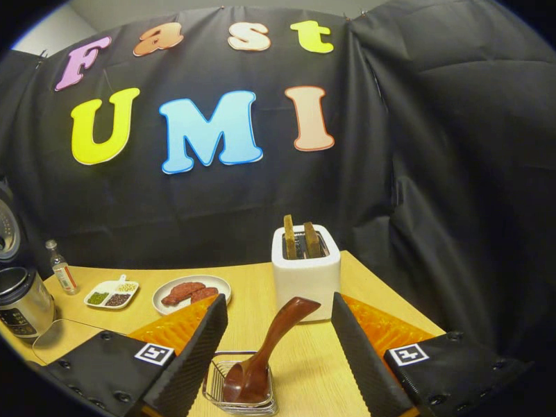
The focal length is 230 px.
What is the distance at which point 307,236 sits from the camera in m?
0.393

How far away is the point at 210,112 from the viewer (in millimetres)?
656

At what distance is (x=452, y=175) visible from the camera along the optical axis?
0.535 metres

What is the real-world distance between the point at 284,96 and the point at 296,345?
82.1cm

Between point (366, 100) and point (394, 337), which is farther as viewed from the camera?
point (366, 100)

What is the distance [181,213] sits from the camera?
0.678m

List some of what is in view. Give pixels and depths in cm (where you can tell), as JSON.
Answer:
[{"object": "divided dish", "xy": [111, 293], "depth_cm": 43.7}, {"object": "table", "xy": [315, 380]}, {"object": "small bottle", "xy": [61, 268]}, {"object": "rice cooker", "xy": [17, 302]}, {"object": "clear tray", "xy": [57, 338]}]

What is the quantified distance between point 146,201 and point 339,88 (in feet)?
2.808

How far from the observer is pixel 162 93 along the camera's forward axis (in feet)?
1.962

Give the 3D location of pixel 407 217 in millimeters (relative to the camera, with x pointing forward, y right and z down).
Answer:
(691, 458, 38)

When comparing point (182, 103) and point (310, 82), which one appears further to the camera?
point (310, 82)

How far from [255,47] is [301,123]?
1.393 feet

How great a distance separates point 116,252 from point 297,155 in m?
0.767

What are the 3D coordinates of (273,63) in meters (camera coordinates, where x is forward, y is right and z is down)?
(0.680, -0.022, -0.628)

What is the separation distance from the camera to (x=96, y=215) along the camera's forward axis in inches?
23.43

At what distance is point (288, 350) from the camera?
30.0 centimetres

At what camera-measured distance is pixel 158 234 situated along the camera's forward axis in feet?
2.197

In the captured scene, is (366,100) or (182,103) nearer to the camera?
(182,103)
